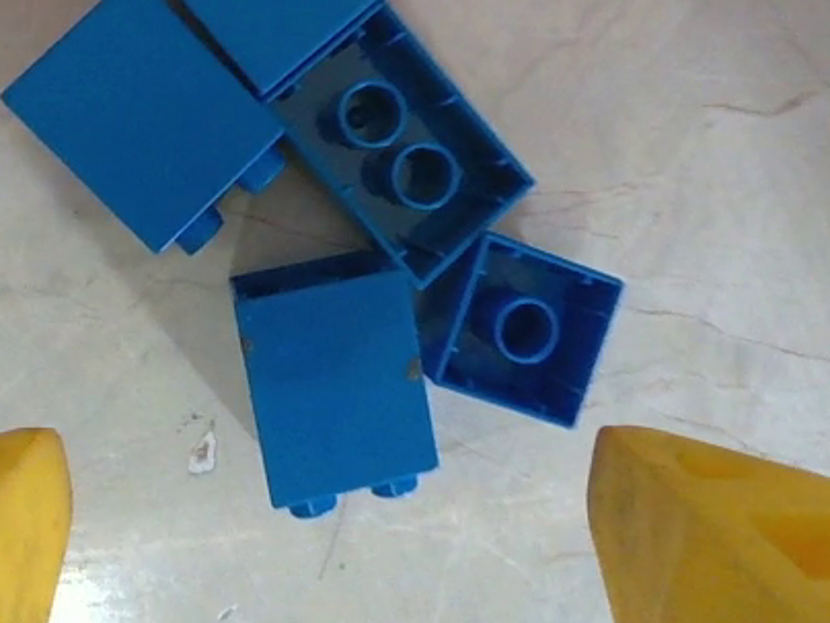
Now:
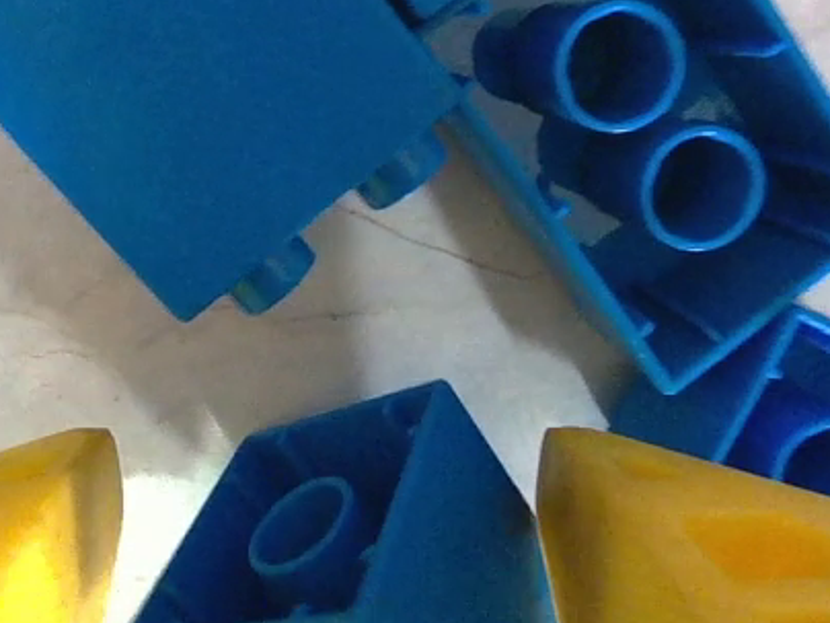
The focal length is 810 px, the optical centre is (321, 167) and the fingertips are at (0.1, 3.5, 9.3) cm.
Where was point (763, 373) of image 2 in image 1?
[474, 271]
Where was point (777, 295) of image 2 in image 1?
[474, 229]
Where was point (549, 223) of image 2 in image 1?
[342, 197]
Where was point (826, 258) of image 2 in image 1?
[498, 208]
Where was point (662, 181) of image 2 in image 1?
[404, 174]
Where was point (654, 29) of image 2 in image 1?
[390, 93]
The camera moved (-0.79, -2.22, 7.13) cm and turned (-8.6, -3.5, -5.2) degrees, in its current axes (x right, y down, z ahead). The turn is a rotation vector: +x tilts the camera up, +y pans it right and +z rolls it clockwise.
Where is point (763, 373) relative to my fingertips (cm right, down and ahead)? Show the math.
In image 1: (474, 271)
Lens distortion: small
Without the rotation = (474, 271) rotated by (8.6, 3.5, 5.2) degrees = (520, 165)
Shift in x = 520 - 763 = -243 px
Pixels from centre = 520 - 321 = 199 px
Depth = (focal length * move right - pixels from centre * move ahead) / shift = (810 * (-0.79) - 199 * 7.13) / (-243) = (-639.9 - 1418.87) / (-243) = -2058.77 / (-243) = 8.5 cm
Right of the camera = (x - centre x) * depth / focal length = (763 - 321) * 8.5 / 810 = 4.6 cm
Down from the camera = (y - centre y) * depth / focal length = (373 - 167) * 8.5 / 810 = 2.2 cm
Offset = (right, down, depth) - fingertips = (4.6, 2.2, 8.5) - (0.1, 3.5, 9.3) = (4.5, -1.3, -0.8) cm
Between the fingers? maybe
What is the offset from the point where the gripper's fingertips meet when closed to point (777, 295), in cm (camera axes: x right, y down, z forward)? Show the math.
In image 1: (474, 229)
Lens distortion: small
Without the rotation = (474, 229) rotated by (8.6, 3.5, 5.2) degrees = (525, 123)
Shift in x = 525 - 777 = -252 px
Pixels from centre = 525 - 321 = 204 px
Depth = (focal length * move right - pixels from centre * move ahead) / shift = (810 * (-0.79) - 204 * 7.13) / (-252) = (-639.9 - 1454.52) / (-252) = -2094.42 / (-252) = 8.3 cm
Right of the camera = (x - centre x) * depth / focal length = (777 - 321) * 8.3 / 810 = 4.7 cm
Down from the camera = (y - centre y) * depth / focal length = (295 - 167) * 8.3 / 810 = 1.3 cm
Offset = (right, down, depth) - fingertips = (4.7, 1.3, 8.3) - (0.1, 3.5, 9.3) = (4.6, -2.2, -1.0) cm
Between the fingers? no
